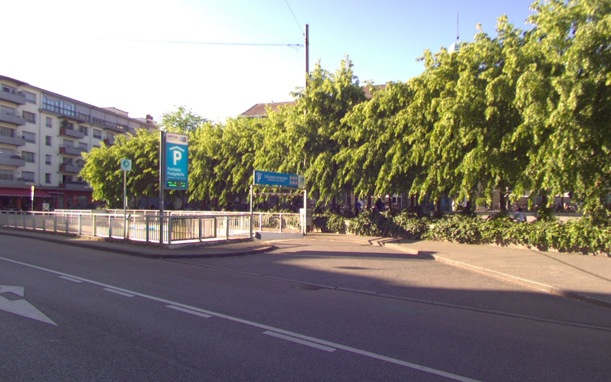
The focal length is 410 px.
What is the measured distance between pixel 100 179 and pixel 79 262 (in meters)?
26.7

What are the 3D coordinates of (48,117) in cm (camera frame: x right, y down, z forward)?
(-3932, -1089, 6036)

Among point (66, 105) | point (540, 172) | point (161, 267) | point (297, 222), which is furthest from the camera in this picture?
point (66, 105)

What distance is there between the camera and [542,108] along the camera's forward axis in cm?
1183

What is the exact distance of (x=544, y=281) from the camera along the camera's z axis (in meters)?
8.38

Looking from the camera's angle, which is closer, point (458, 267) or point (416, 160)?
point (458, 267)

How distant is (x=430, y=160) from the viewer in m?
15.5

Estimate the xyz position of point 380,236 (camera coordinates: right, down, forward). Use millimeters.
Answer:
(3284, 1937, 18285)

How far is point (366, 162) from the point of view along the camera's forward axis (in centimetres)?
1753

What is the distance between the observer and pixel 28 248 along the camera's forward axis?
14.7 m

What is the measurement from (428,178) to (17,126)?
193 feet

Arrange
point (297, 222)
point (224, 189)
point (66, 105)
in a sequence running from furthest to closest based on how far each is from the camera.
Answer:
1. point (66, 105)
2. point (224, 189)
3. point (297, 222)

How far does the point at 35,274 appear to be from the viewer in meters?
8.69

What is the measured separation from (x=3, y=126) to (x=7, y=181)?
292 inches

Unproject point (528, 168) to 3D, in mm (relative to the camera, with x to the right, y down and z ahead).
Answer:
(6868, -659, 13218)

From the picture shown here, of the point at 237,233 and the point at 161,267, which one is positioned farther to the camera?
the point at 237,233

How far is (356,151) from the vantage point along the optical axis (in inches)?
724

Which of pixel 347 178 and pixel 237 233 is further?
pixel 347 178

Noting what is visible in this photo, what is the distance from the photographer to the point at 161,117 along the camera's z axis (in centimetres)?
5177

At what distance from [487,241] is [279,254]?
24.1 feet

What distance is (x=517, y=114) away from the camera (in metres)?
13.6

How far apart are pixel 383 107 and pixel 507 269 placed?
8.81 m

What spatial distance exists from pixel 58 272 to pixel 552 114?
12.9m
